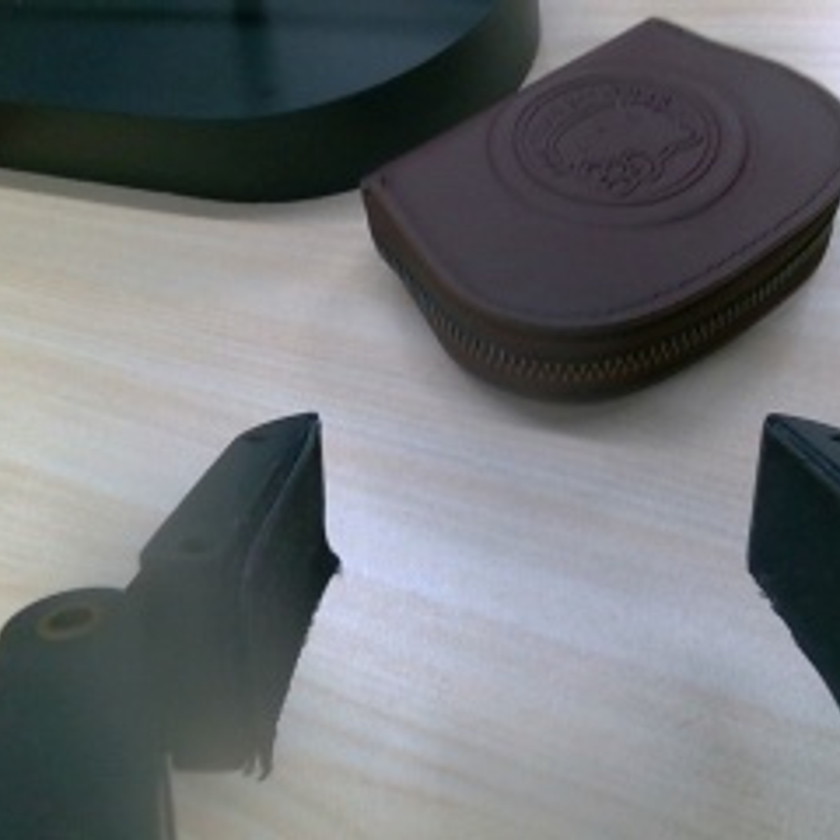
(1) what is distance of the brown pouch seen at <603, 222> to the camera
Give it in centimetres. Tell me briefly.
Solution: The camera is 16.2 centimeters from the brown pouch seen at <603, 222>.
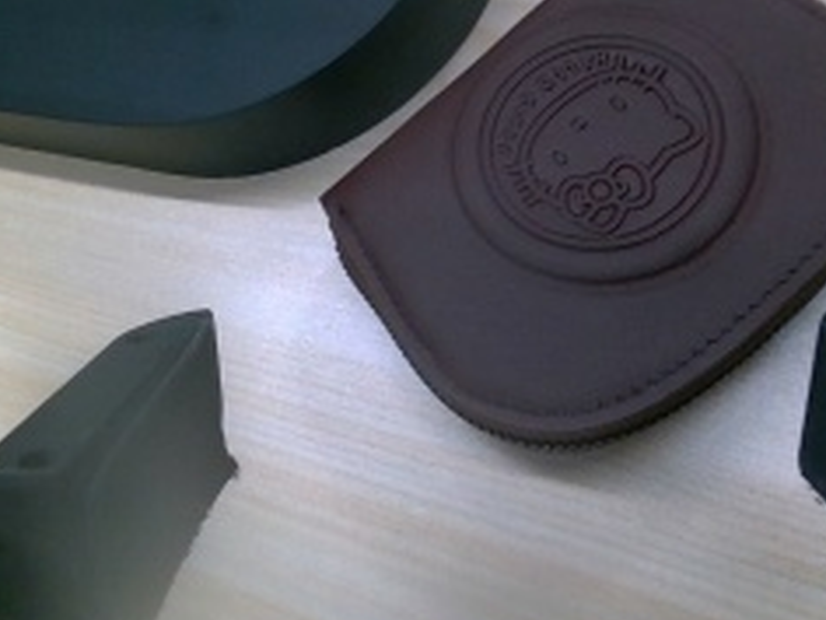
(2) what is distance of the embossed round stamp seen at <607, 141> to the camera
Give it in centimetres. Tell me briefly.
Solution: The camera is 15.1 centimeters from the embossed round stamp seen at <607, 141>.
